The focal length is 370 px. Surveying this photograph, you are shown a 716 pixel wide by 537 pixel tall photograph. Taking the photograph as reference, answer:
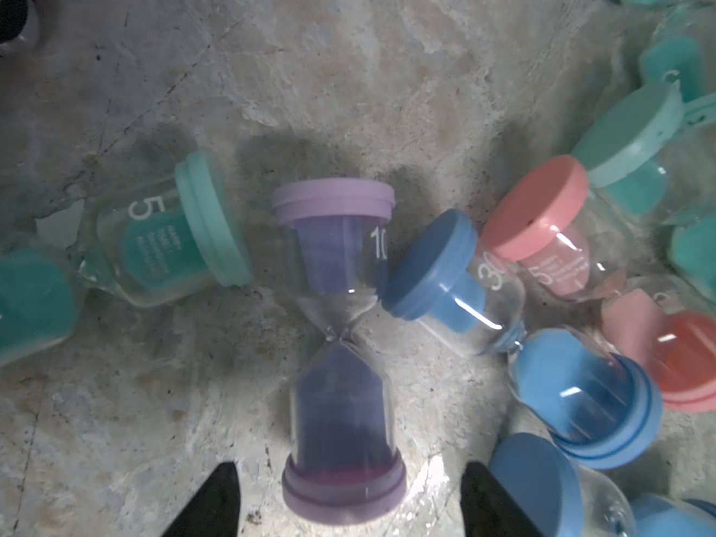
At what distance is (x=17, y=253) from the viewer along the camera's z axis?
0.12 m

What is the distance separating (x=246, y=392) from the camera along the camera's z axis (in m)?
0.15

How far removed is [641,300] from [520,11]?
137mm

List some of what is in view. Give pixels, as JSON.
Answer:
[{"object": "purple hourglass", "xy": [340, 352]}]

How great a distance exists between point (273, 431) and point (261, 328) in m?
0.04

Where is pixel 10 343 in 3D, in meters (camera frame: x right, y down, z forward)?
(-0.112, 0.022, 0.114)

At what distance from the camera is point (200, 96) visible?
0.490 ft

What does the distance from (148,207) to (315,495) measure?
0.321ft

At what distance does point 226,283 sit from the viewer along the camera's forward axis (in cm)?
12.2

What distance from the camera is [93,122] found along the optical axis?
142 mm

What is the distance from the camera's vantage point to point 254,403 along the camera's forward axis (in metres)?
0.15

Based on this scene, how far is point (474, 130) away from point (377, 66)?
0.171ft

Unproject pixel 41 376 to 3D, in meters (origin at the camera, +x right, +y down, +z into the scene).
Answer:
(-0.122, 0.039, 0.138)

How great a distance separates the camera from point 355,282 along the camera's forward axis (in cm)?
12.7

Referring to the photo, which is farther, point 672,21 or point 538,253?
point 672,21

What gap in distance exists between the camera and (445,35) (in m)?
0.17

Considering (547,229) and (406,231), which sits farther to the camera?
(406,231)

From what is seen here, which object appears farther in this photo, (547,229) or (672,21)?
(672,21)
